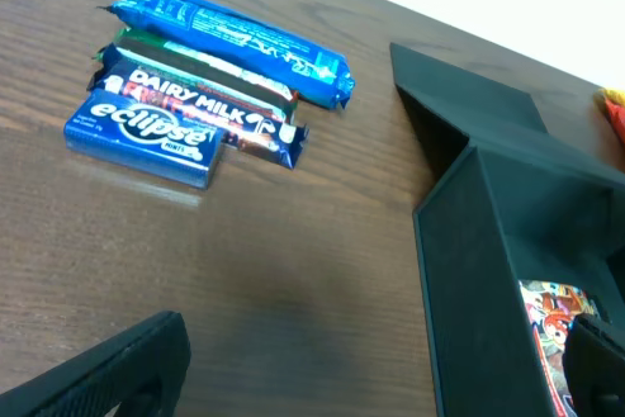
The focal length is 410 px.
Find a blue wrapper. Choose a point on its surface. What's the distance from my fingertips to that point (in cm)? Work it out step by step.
Where the fingertips would meet: pixel (368, 334), depth ≈ 9.5 cm
Blue wrapper: pixel (165, 12), depth ≈ 29.0 cm
Forward = object depth − fingertip depth = 29.0 − 9.5 = 19.5 cm
Right of the fingertips ≈ -14.6 cm
Down from the fingertips ≈ -15.9 cm
Distance = √(forward² + right² + down²) = √(19.5² + (-14.6)² + (-15.9)²) = 29.1 cm
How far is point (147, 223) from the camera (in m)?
0.23
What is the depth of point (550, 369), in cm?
26.6
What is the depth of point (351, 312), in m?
0.24
